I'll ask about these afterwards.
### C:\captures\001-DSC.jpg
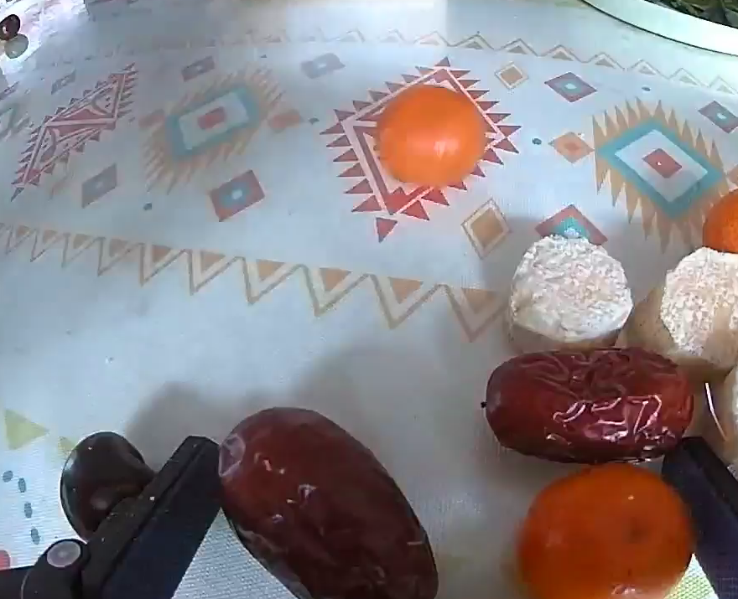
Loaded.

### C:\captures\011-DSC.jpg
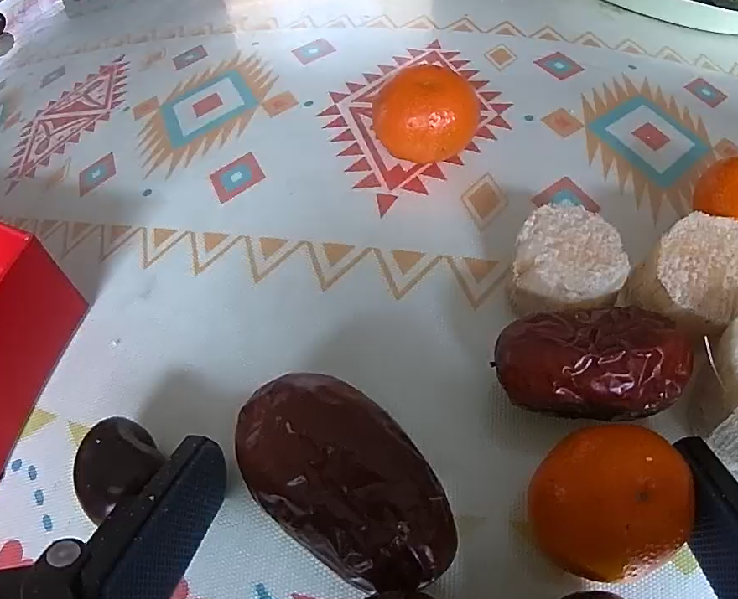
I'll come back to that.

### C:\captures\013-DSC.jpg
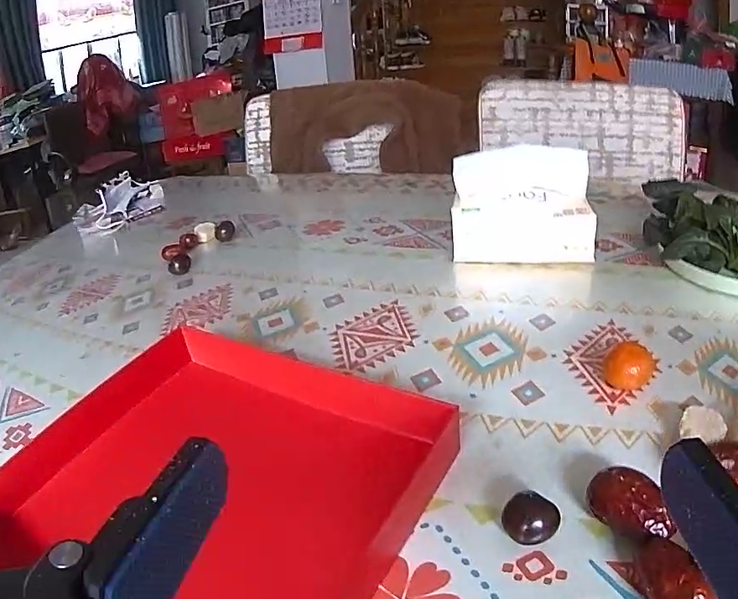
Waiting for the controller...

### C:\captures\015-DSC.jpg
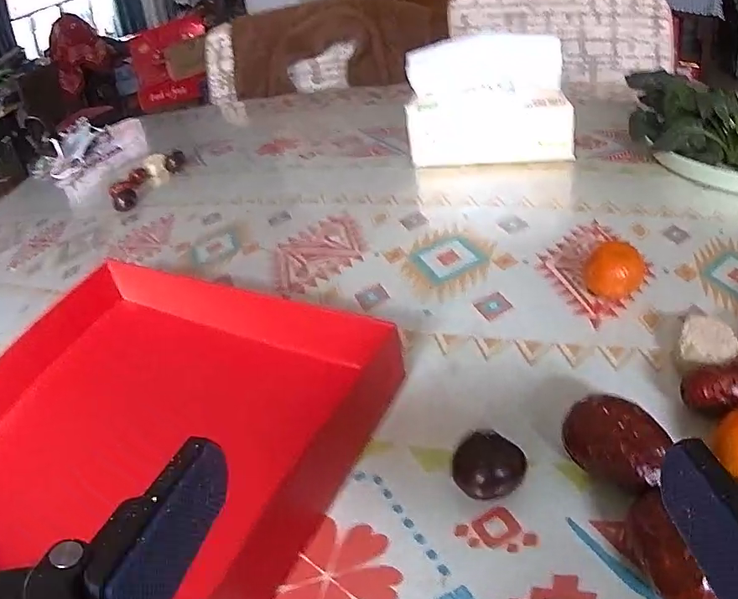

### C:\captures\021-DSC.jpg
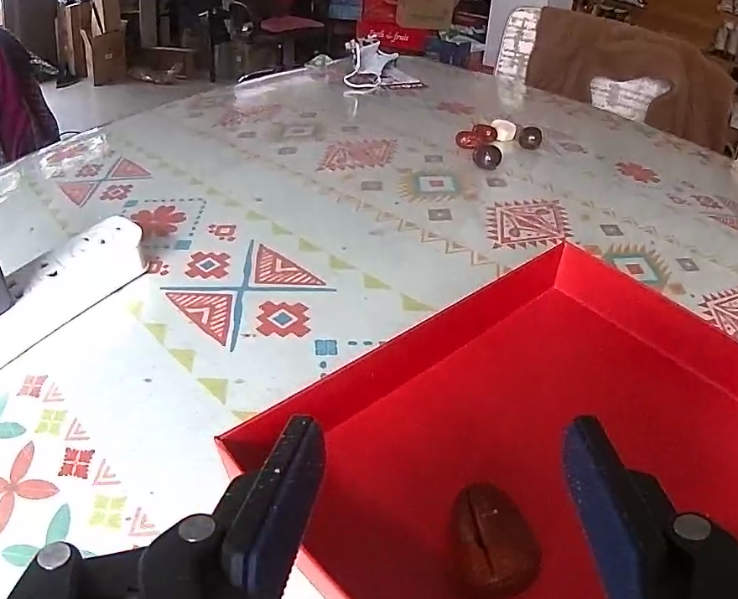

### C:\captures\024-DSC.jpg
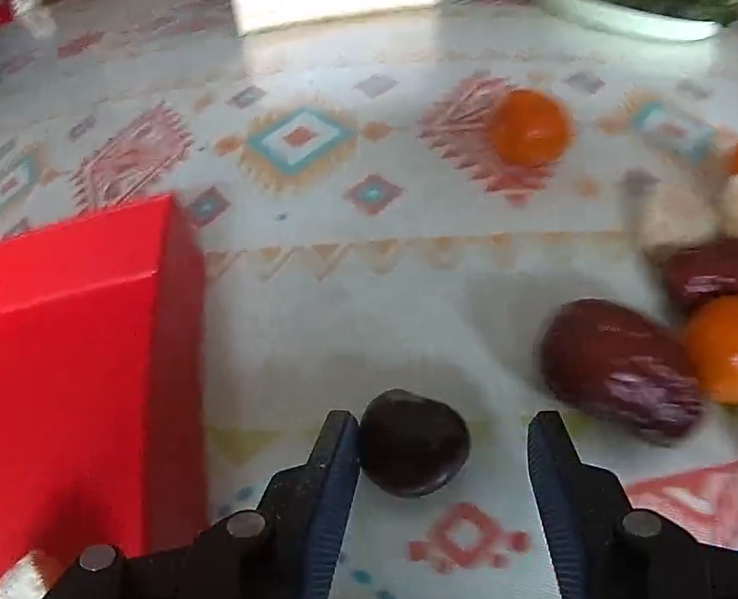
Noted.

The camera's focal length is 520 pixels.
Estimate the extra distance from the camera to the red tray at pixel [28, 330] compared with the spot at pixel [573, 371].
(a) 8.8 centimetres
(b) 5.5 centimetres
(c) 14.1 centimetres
b

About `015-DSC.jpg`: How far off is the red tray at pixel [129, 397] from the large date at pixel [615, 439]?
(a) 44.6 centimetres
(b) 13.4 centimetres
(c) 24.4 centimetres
c

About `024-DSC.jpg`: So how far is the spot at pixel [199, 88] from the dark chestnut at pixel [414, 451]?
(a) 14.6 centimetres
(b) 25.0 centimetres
b

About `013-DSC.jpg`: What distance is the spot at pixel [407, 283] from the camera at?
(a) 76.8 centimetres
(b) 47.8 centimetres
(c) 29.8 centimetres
b

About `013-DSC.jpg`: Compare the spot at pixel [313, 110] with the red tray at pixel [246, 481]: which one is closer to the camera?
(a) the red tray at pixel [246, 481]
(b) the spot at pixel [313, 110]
a

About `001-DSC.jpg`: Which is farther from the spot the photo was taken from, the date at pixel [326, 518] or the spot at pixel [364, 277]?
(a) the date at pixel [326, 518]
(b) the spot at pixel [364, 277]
b

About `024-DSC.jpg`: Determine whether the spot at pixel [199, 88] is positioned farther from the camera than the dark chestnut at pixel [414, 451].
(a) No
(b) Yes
b

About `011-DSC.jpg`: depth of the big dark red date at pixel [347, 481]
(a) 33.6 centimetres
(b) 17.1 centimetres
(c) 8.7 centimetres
c

